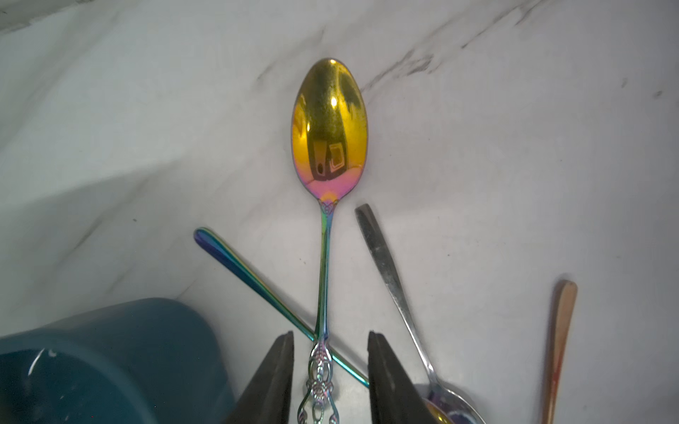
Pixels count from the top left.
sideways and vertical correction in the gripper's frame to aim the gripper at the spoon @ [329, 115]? Move the gripper 0.1 inches to the left and 3.0 inches up.
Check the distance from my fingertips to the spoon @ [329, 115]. 3.8 inches, roughly.
